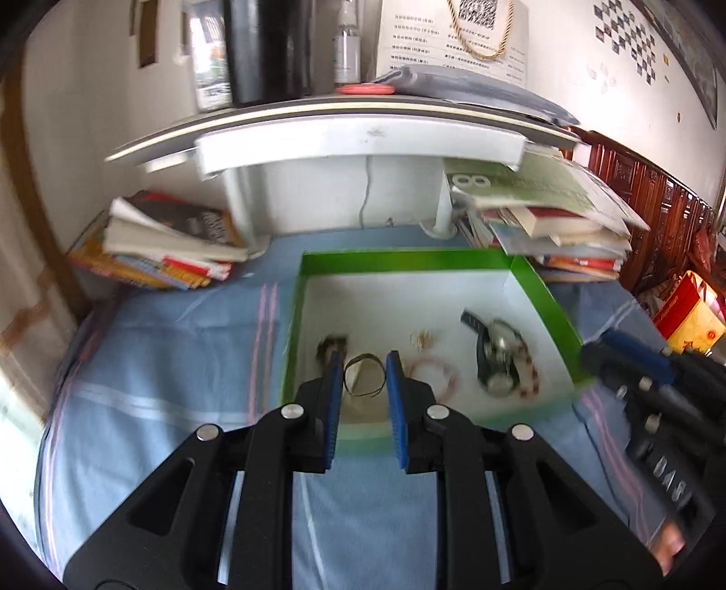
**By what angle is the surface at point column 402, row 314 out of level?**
6°.

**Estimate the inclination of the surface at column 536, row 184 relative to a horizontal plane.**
8°.

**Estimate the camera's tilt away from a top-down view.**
48°.

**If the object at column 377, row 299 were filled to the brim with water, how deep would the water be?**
7 cm.

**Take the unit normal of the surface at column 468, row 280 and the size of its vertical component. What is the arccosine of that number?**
77°.

